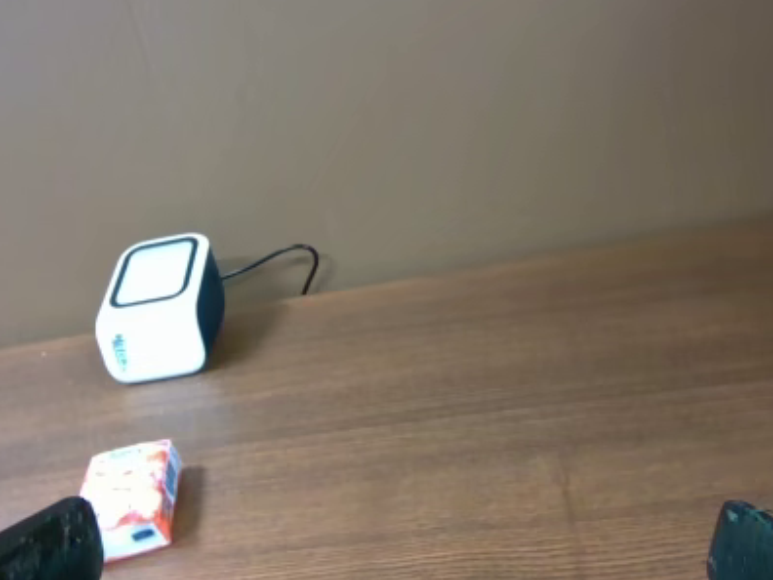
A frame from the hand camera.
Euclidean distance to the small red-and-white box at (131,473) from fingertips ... 33.7 cm
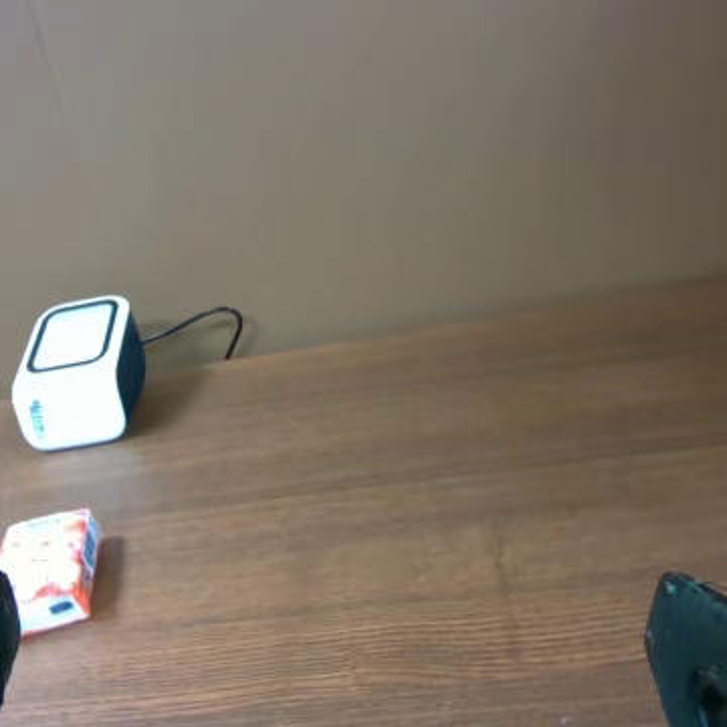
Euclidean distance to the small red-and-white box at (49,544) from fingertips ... 33.7 cm
